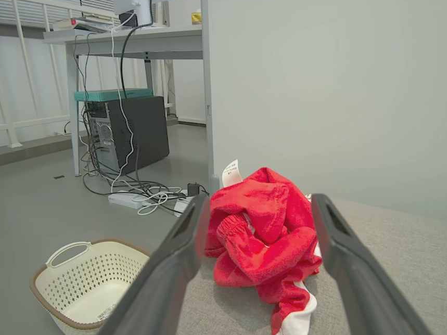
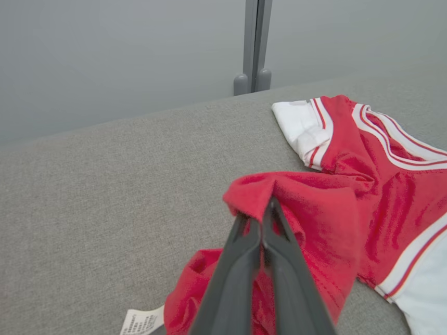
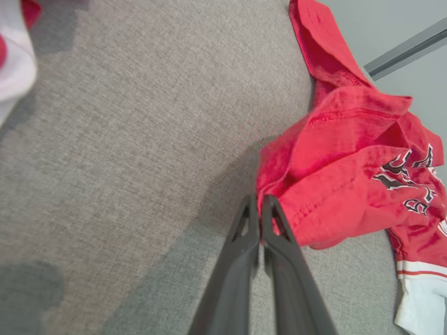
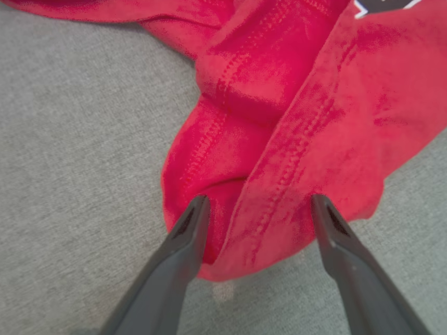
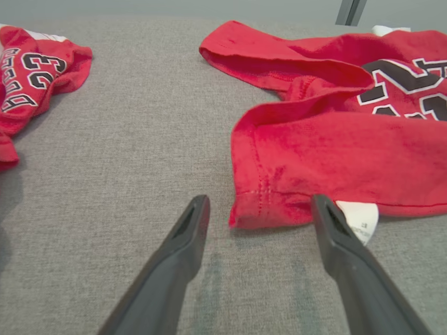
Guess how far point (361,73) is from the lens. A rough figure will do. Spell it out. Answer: Seven inches
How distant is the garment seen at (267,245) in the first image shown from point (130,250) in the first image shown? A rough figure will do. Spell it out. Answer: Twenty-two inches
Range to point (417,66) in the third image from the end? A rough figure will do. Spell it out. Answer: Twenty-three inches
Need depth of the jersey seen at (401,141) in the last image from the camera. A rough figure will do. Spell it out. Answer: Six inches
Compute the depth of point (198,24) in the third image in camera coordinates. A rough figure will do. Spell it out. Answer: Six inches
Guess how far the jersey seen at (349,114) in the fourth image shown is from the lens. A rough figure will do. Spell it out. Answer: Four inches
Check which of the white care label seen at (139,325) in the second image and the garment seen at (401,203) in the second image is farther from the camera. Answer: The garment
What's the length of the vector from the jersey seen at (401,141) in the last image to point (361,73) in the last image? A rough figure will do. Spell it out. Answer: Three inches
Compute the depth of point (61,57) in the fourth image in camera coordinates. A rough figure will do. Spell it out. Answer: Six inches
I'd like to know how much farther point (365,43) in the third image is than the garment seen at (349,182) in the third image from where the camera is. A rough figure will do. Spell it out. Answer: Seventeen inches
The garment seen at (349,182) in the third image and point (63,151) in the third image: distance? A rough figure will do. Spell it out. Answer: Five inches
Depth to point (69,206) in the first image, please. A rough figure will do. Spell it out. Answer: Fifty-one inches
